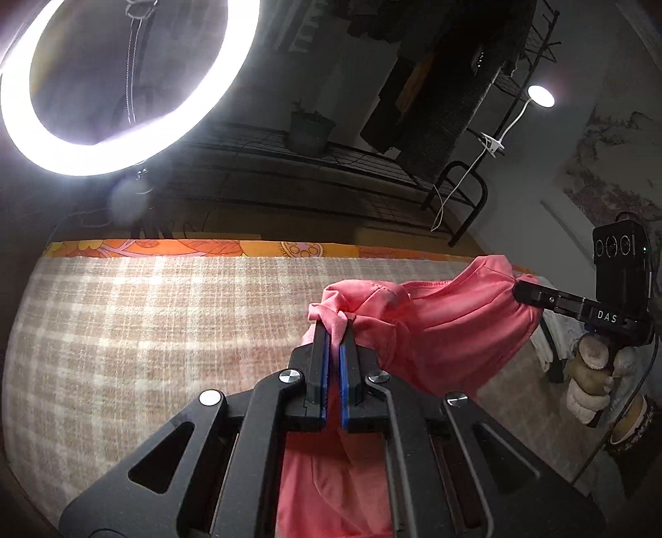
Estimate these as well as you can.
**Between the spot at x=326, y=348 and the spot at x=503, y=282, what's the distance? Use cm. Return JSON.**
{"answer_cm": 19}

**distance from camera to the spot at x=326, y=348? Use cm. Return JSON.**
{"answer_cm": 10}

**I need to know: is the spot at x=503, y=282 over 40 centimetres from the camera? Return JSON.**
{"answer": false}

**Hey, which is nearer the camera, the spot at x=463, y=108 or the spot at x=305, y=294? Return JSON.**
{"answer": "spot at x=305, y=294"}

**Depth of the spot at x=351, y=295 from the viewer? Use cm. Return JSON.**
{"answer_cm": 15}

**Where along the depth axis is the spot at x=261, y=316, counting from the camera? Use cm. Return JSON.**
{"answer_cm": 22}

**Depth estimate for the spot at x=141, y=149, please. Use cm. Return JSON.**
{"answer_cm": 17}

**What distance separates the spot at x=463, y=108 from the spot at x=305, y=294? Use cm. Return JSON.**
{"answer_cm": 68}

